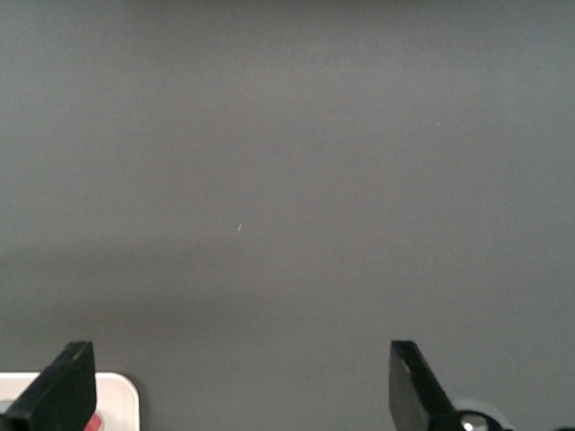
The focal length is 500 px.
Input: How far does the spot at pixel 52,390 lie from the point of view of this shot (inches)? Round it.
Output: Approx. 5 in
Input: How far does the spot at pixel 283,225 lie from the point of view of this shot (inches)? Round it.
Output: Approx. 23 in
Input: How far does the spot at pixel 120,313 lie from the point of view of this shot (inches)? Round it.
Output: Approx. 23 in
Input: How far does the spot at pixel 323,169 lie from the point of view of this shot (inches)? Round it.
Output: Approx. 23 in
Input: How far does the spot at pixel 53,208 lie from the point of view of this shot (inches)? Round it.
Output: Approx. 22 in
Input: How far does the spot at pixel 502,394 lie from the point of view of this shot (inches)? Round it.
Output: Approx. 26 in
